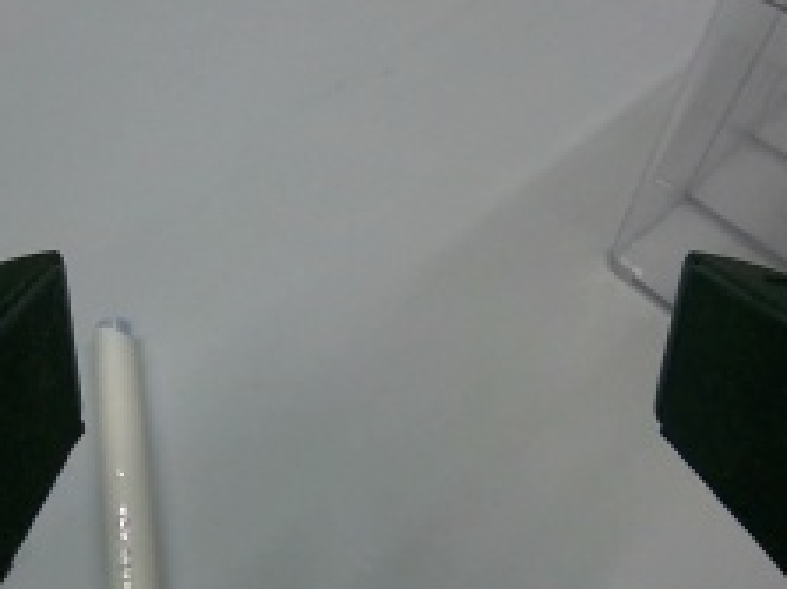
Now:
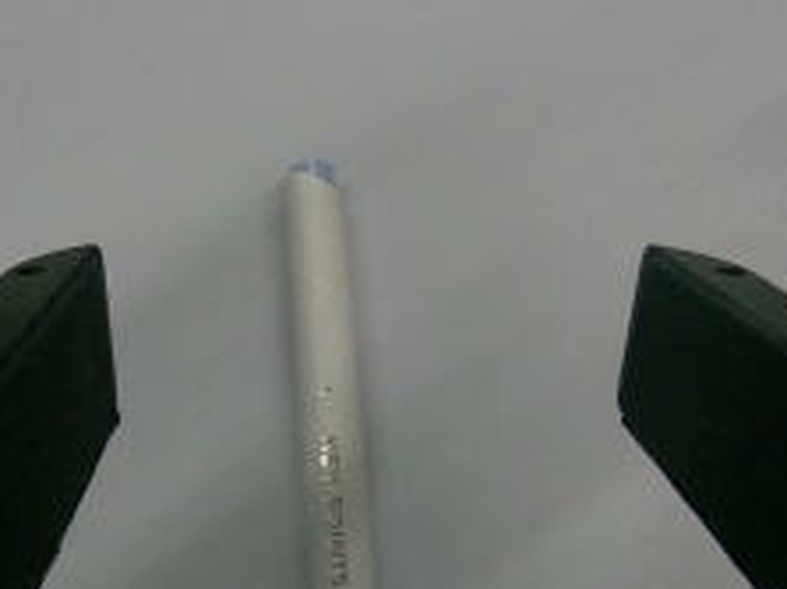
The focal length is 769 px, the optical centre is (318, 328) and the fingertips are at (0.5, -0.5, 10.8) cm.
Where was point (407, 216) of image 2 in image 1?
[188, 352]
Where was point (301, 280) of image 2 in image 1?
[103, 400]
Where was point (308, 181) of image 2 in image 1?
[110, 333]
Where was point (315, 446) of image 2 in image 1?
[115, 513]
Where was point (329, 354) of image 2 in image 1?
[124, 450]
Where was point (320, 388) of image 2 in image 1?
[117, 470]
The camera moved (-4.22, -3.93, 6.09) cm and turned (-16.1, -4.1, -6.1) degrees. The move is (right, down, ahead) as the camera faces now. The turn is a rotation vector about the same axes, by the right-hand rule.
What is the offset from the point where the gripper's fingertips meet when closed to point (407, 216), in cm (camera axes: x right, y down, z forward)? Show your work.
Same point in image 1: (188, 352)
Lens distortion: small
Corrected for the turn = (188, 352) rotated by (16.1, 4.1, 6.1) degrees = (251, 121)
Shift in x = 251 - 407 = -156 px
Pixels from centre = 251 - 318 = -67 px
Depth = (focal length · move right - pixels from centre · move ahead) / shift = (769 · (-4.22) - (-67) · 6.09) / (-156) = (-3245.18 - (-408.03)) / (-156) = -2837.15 / (-156) = 18.2 cm
Right of the camera = (x - centre x) · depth / focal length = (407 - 318) · 18.2 / 769 = 2.1 cm
Down from the camera = (y - centre y) · depth / focal length = (216 - 328) · 18.2 / 769 = -2.7 cm
From the fingertips = (right, down, depth) - fingertips = (2.1, -2.7, 18.2) - (0.5, -0.5, 10.8) = (1.6, -2.2, 7.4) cm
Between the fingers? no
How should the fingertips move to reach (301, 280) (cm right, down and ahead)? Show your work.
Same point in image 1: (103, 400)
Lens distortion: small
Corrected for the turn = (103, 400) rotated by (16.1, 4.1, 6.1) degrees = (164, 162)
Shift in x = 164 - 301 = -137 px
Pixels from centre = 164 - 318 = -154 px
Depth = (focal length · move right - pixels from centre · move ahead) / shift = (769 · (-4.22) - (-154) · 6.09) / (-137) = (-3245.18 - (-937.86)) / (-137) = -2307.32 / (-137) = 16.8 cm
Right of the camera = (x - centre x) · depth / focal length = (301 - 318) · 16.8 / 769 = -0.4 cm
Down from the camera = (y - centre y) · depth / focal length = (280 - 328) · 16.8 / 769 = -1.0 cm
From the fingertips = (right, down, depth) - fingertips = (-0.4, -1.0, 16.8) - (0.5, -0.5, 10.8) = (-0.9, -0.5, 6.0) cm
Between the fingers? no
